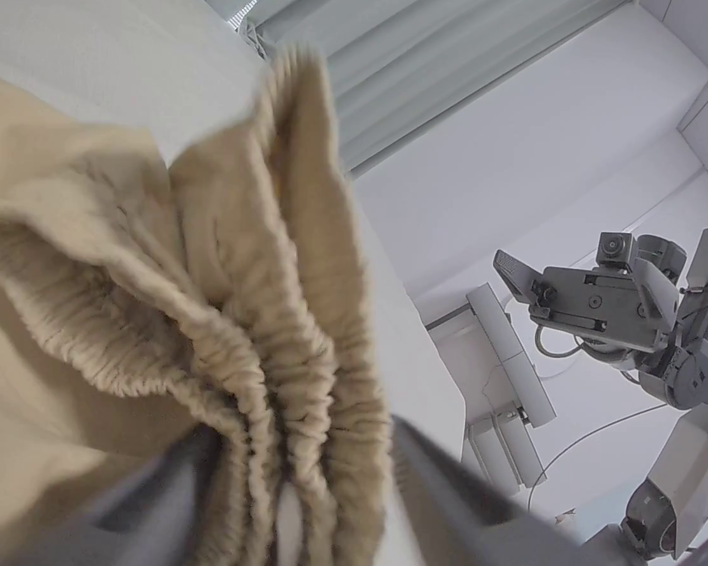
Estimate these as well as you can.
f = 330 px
Checking: how far is pixel [355, 86] from my camera right now? (Unit: feet) Number only.
=> 4.9
If I'm looking through this camera, how far away is pixel [505, 297]? (Unit: feet) Number only.
=> 7.6
If I drew a straight line from pixel [587, 378] to pixel [355, 86], how long would it be? (Unit: feet) Number only.
=> 8.2
What's the range from the camera to pixel [446, 216]? (Unit: feet) Number only.
=> 6.6
How far into the scene is pixel [520, 422], counting from the camera? (Unit: feet) Number only.
=> 6.7
how far pixel [520, 422] from pixel [451, 224]
(Unit: feet) Number only.
=> 4.5
What's the depth to pixel [451, 224]? (Unit: feet) Number only.
=> 6.6
